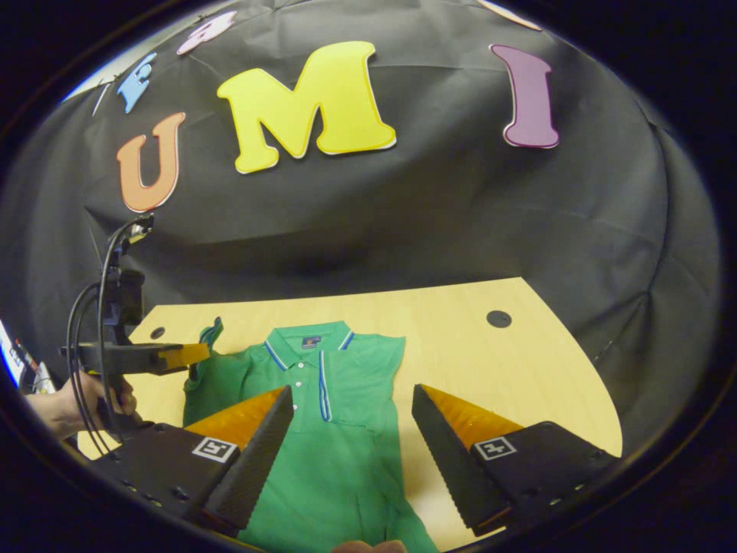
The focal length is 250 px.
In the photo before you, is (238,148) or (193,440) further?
(238,148)

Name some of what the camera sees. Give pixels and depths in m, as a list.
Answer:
- wooden table (511, 361): 0.335 m
- green polo shirt (326, 445): 0.239 m

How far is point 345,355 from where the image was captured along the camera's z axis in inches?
15.08

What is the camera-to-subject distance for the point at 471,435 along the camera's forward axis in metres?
0.078

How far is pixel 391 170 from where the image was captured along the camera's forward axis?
0.422 metres

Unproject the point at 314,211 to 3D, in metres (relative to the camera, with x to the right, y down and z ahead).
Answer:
(-0.111, -0.154, 0.486)

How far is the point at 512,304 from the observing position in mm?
464

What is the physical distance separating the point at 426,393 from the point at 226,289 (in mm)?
688

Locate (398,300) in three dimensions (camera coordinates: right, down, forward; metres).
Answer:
(0.066, 0.059, 0.528)

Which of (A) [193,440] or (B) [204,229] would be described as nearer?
(A) [193,440]

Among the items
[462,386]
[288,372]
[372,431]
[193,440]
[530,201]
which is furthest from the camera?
[530,201]

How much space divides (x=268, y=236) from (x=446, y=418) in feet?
1.759

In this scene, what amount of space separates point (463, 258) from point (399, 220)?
7.19 inches

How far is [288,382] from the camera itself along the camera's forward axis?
35.0 centimetres

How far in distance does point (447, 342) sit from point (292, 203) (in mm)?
431

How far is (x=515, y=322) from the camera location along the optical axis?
41.6cm

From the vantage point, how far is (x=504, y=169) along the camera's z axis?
39.1 cm

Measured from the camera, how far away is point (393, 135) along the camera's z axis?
0.376 m
